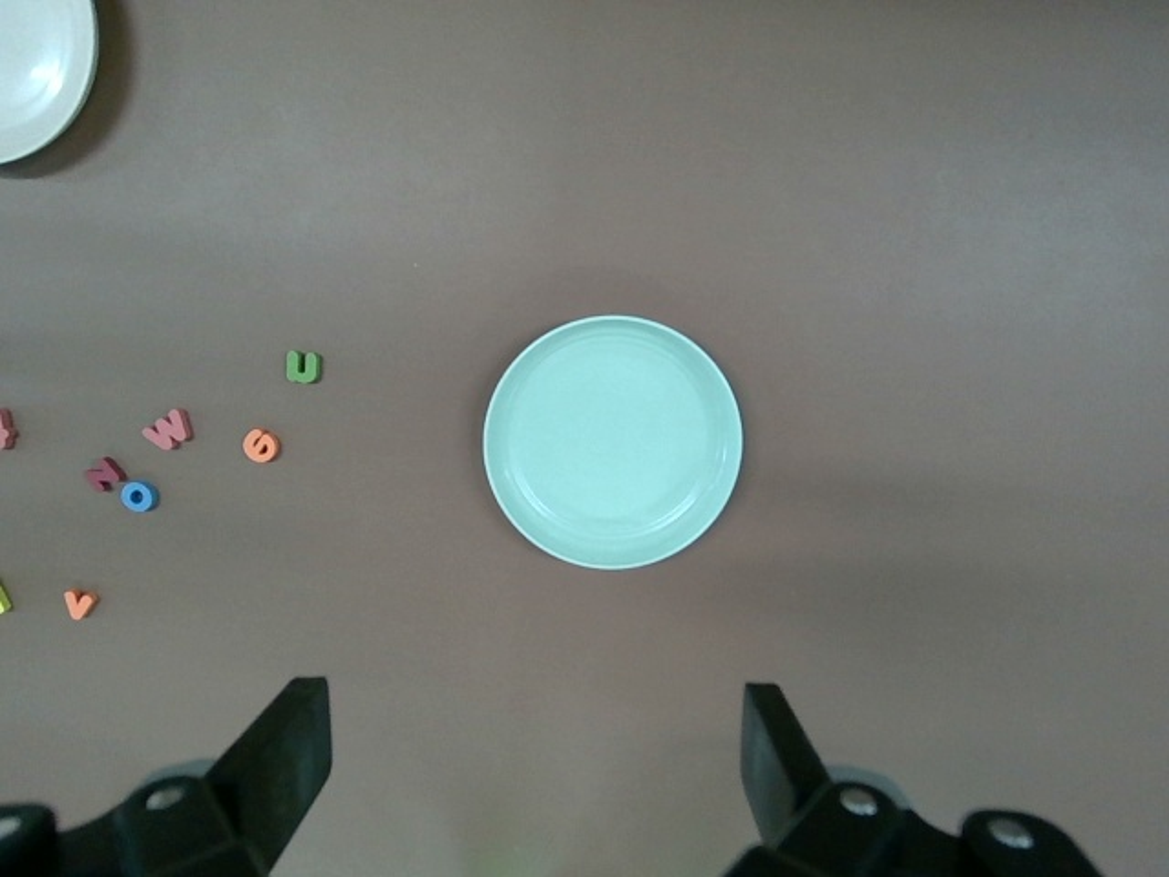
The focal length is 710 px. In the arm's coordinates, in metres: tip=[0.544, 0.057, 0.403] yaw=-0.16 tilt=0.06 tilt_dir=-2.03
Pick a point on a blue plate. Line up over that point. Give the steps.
Blue plate: at (614, 428)
Spot straight below the gripper: (579, 427)
Gap right in the picture ≈ 0.027 m
Gap up in the picture ≈ -0.001 m
Picture right, in the arm's axes = (cos(yaw), sin(yaw)) = (cos(-0.16), sin(-0.16)) = (0.987, -0.159)
Picture up, in the arm's axes = (-sin(yaw), cos(yaw)) = (0.159, 0.987)
Move = gap right × picture right + gap up × picture up = 0.027 × (0.987, -0.159) + (-0.001) × (0.159, 0.987) = (0.026, -0.005) m
New position = tip + move = (0.544, 0.057) + (0.026, -0.005) = (0.570, 0.052) m
Length of the move = √(0.026² + (-0.005)²) = 0.026 m
Lined up before the move (within 0.02 m)? 0.026 ≥ 0.02, so no
